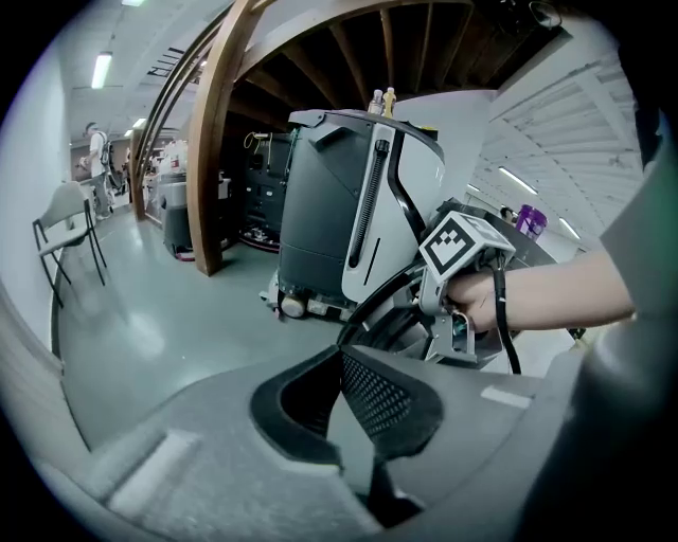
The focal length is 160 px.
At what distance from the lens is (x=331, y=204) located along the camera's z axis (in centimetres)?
59.7

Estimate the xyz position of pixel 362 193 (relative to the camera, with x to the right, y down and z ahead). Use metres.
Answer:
(0.089, -0.288, 0.565)

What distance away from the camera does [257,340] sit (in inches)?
28.93

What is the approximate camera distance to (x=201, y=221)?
788 millimetres

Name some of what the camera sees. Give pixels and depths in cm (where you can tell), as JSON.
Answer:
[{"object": "curved wooden beam", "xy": [217, 138]}, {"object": "grey floor-cleaning machine", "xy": [344, 201], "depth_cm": 58.6}, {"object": "distant person", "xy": [97, 159]}, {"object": "chair", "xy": [63, 228]}, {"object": "door", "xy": [382, 307]}]

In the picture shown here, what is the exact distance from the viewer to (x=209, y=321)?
2.359 feet

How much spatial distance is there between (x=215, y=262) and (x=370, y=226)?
3.632ft

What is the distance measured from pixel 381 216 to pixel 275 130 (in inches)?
56.33

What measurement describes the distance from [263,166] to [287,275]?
1007 mm

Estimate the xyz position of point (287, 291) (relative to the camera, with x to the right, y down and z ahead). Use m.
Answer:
(-0.277, 0.119, 0.830)

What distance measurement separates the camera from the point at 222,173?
101.5 centimetres

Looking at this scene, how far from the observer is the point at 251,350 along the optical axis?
26.66 inches

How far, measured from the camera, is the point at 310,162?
1.752 feet

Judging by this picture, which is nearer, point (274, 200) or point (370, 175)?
point (370, 175)

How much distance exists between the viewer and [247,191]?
48.56 inches

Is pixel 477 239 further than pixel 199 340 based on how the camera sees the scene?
No

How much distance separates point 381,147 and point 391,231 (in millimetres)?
324

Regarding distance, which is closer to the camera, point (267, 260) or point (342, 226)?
point (342, 226)
